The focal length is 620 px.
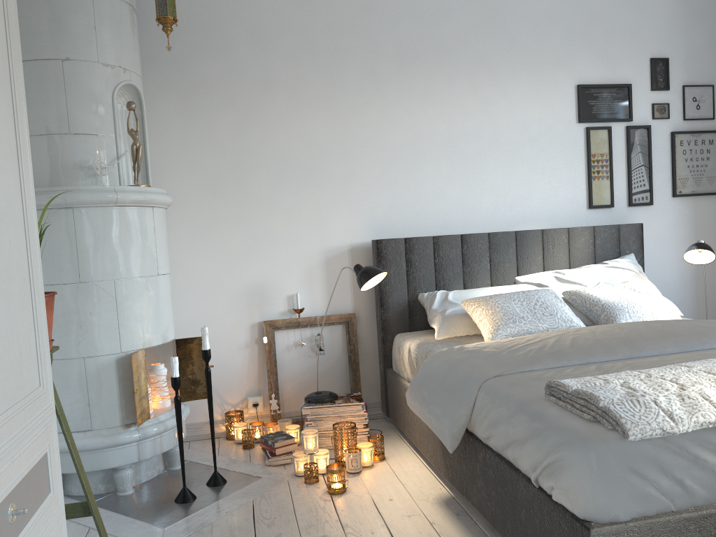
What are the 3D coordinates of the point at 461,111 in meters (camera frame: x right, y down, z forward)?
(0.61, -1.00, 3.68)

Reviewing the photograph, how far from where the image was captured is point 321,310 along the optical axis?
358 cm

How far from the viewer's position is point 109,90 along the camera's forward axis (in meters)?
2.68

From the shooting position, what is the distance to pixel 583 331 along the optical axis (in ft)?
8.50

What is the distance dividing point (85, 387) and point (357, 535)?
130 centimetres

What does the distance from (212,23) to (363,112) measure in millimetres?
946

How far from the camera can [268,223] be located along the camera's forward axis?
11.5 ft

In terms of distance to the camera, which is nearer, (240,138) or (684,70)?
(240,138)

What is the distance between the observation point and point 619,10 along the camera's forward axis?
3848 millimetres

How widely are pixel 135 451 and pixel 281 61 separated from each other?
2172mm

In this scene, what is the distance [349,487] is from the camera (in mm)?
2656

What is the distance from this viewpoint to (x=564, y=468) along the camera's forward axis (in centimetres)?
160

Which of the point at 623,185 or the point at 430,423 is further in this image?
the point at 623,185

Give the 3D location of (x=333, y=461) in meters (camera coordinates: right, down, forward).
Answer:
(-0.12, 0.87, 2.97)

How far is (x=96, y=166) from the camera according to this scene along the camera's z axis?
2647 mm

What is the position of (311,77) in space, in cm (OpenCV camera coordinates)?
(-26, -114, 349)

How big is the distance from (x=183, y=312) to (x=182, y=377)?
512 mm

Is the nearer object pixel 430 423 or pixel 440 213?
pixel 430 423

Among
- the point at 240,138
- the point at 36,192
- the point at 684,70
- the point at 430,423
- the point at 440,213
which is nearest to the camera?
the point at 430,423

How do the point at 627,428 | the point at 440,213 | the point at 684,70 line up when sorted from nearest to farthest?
1. the point at 627,428
2. the point at 440,213
3. the point at 684,70

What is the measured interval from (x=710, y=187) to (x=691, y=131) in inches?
15.2

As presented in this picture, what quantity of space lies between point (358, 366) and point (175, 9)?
2.10m

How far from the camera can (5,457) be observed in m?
0.89
